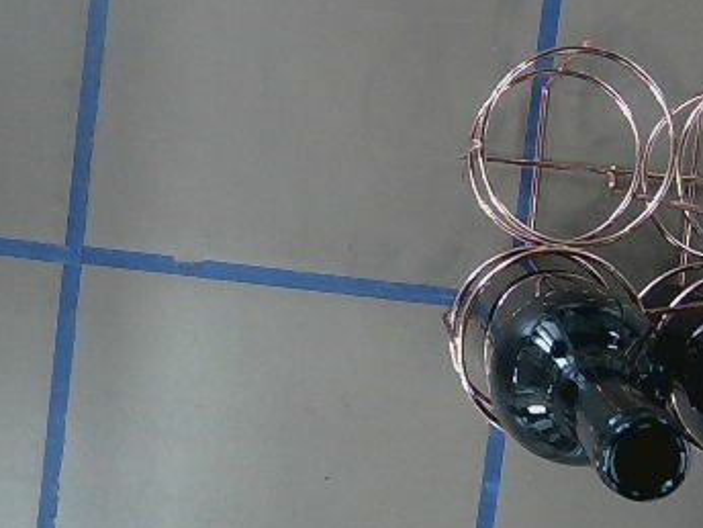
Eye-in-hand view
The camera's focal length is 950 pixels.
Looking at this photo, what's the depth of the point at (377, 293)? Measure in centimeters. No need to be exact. Around 53 centimeters.
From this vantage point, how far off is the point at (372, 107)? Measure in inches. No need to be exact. Roughly 21 inches from the viewpoint.
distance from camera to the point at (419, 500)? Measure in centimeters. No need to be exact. I'd estimate 53 centimeters.
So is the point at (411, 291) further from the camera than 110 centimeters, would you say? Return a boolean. False
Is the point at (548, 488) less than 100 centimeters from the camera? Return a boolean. True
